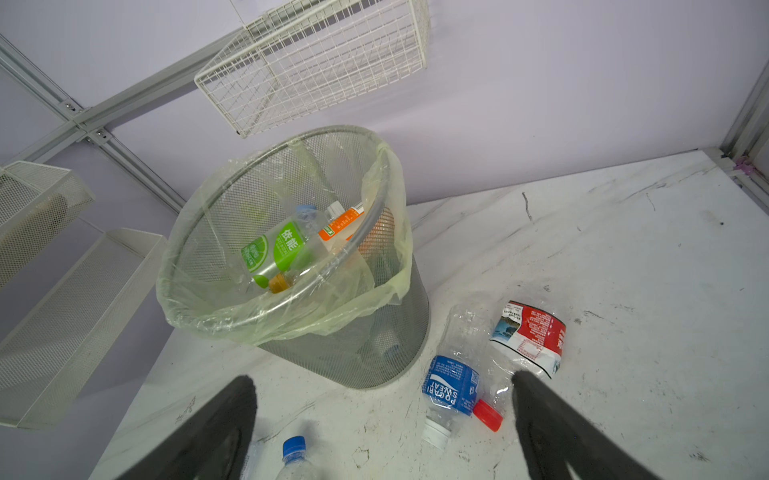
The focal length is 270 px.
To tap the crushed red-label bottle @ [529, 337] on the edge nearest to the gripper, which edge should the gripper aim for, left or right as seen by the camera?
left

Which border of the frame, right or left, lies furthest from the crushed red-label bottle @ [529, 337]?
left

